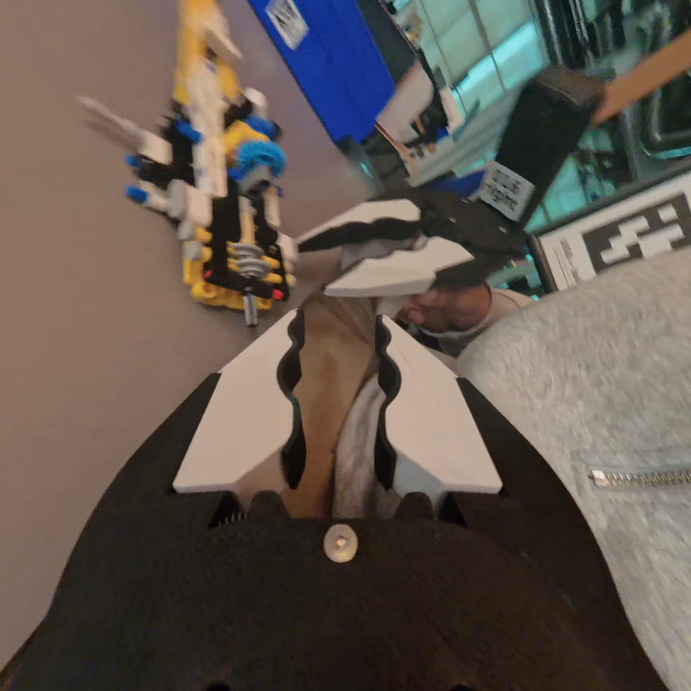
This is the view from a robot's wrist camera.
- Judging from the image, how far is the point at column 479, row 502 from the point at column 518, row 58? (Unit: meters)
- Around 7.348 m.
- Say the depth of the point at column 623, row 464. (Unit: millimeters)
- 147 mm, roughly.
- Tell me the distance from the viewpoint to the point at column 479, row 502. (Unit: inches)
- I'd say 2.4 in.
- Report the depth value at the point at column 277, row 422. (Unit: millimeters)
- The camera is 77 mm from the point at column 277, row 422.
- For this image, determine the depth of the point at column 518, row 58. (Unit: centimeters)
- The point at column 518, row 58 sits about 482.9 cm away.
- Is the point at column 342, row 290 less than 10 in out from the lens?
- yes
